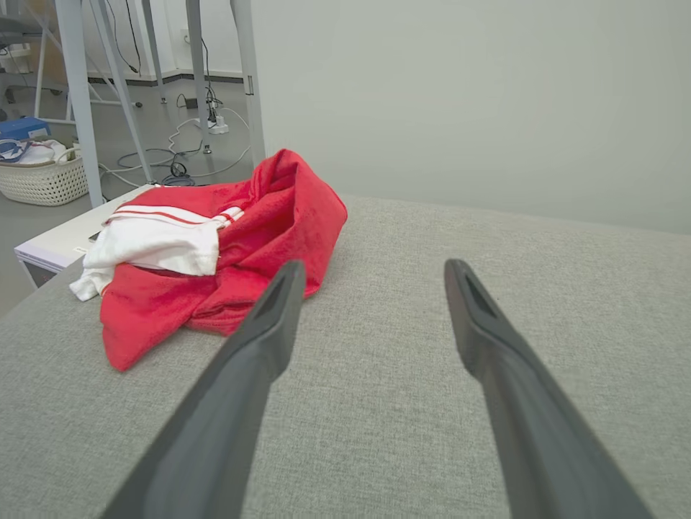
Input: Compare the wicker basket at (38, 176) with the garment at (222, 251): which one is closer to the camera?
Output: garment
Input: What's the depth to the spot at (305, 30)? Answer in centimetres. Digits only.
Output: 56
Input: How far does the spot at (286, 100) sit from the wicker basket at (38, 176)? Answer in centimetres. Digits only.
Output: 95
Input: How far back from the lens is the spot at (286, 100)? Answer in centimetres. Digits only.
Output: 64
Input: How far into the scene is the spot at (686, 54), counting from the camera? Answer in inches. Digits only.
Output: 18
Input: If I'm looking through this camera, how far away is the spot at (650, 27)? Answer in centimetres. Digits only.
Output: 46
